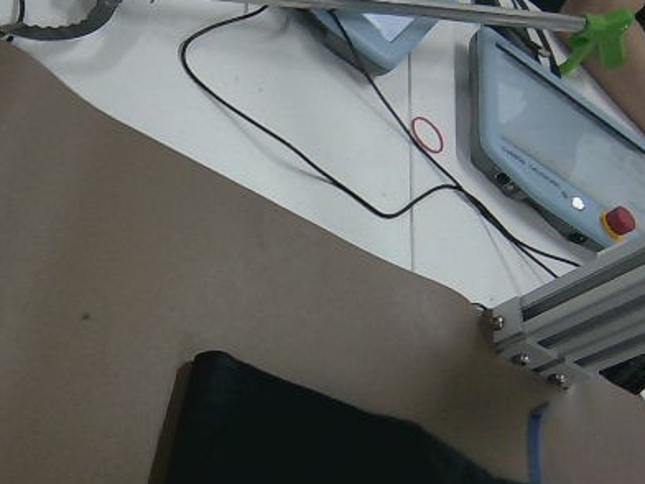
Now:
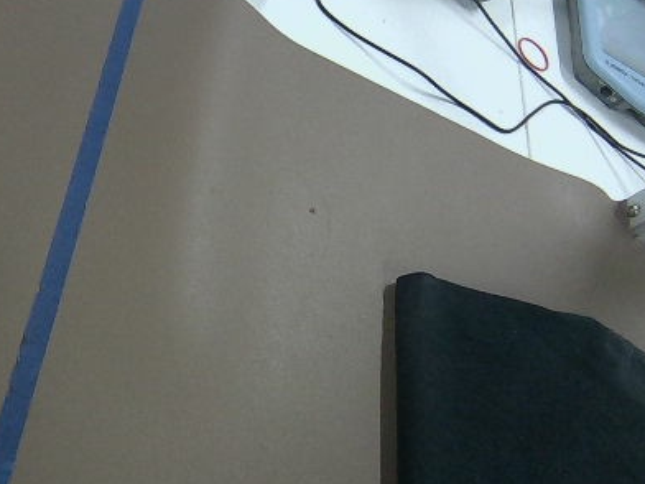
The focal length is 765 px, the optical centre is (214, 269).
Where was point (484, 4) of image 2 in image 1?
[376, 79]
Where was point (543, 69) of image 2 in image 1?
[437, 152]
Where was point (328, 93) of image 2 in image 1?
[132, 169]
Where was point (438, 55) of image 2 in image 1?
[318, 129]
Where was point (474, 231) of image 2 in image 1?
[298, 341]
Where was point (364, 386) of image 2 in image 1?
out of view
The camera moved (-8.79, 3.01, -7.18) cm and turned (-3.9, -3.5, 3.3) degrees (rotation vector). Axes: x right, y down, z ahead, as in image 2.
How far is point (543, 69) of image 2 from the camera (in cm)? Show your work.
Match in image 1: (437, 152)
Lens distortion: small
Without the rotation = (437, 152) rotated by (3.9, 3.5, -3.3) degrees = (483, 81)
Disparity in x = 483 - 543 = -60 px
Pixels from centre = 483 - 214 = 269 px
Depth = (focal length * move right - pixels from centre * move ahead) / disparity = (765 * (-8.79) - 269 * (-7.18)) / (-60) = (-6724.35 - (-1931.42)) / (-60) = -4792.93 / (-60) = 79.9 cm
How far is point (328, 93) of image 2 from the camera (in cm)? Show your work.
Match in image 1: (132, 169)
Lens distortion: small
Without the rotation = (132, 169) rotated by (3.9, 3.5, -3.3) degrees = (171, 120)
Disparity in x = 171 - 328 = -157 px
Pixels from centre = 171 - 214 = -43 px
Depth = (focal length * move right - pixels from centre * move ahead) / disparity = (765 * (-8.79) - (-43) * (-7.18)) / (-157) = (-6724.35 - 308.74) / (-157) = -7033.09 / (-157) = 44.8 cm
